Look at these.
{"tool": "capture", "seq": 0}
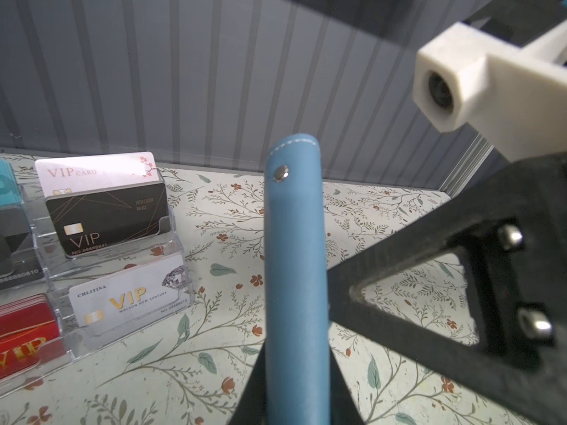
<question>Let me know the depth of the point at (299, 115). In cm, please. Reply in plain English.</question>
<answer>In this image, the depth of the point at (299, 115) is roughly 48.5 centimetres.</answer>
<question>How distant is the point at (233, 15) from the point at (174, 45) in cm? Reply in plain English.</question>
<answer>From the point at (174, 45) to the point at (233, 15) it is 9.9 centimetres.</answer>
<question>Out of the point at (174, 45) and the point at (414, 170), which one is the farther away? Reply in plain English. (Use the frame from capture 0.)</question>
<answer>Measured from the camera, the farther of the point at (174, 45) and the point at (414, 170) is the point at (414, 170).</answer>
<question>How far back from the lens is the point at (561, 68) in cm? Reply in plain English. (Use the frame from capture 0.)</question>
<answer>Looking through the camera, the point at (561, 68) is about 7.5 centimetres away.</answer>
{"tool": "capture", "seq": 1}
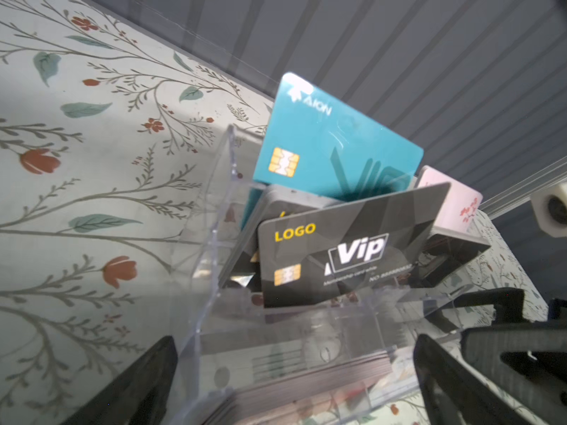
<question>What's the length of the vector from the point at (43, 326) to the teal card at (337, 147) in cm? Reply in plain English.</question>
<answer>Going straight from the point at (43, 326) to the teal card at (337, 147) covers 14.6 centimetres.</answer>
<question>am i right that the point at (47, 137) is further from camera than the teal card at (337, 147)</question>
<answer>Yes</answer>
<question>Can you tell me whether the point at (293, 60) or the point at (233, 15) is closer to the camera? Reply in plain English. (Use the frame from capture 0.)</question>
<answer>The nearer to the camera, of the point at (293, 60) and the point at (233, 15), is the point at (233, 15).</answer>
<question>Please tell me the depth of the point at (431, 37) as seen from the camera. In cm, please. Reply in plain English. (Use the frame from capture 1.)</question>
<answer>The z-distance from the camera to the point at (431, 37) is 31.7 centimetres.</answer>
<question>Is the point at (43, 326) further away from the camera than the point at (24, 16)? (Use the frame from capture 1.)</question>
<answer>No</answer>
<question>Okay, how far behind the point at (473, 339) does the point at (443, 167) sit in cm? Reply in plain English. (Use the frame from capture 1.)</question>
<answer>Relative to the point at (473, 339), the point at (443, 167) is further back by 41.4 centimetres.</answer>
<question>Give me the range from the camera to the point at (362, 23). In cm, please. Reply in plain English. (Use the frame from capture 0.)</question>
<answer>The point at (362, 23) sits 41.0 centimetres from the camera.</answer>
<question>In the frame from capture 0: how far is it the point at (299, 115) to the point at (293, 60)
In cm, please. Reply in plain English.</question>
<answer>Between the point at (299, 115) and the point at (293, 60), the distance is 9.4 centimetres.</answer>
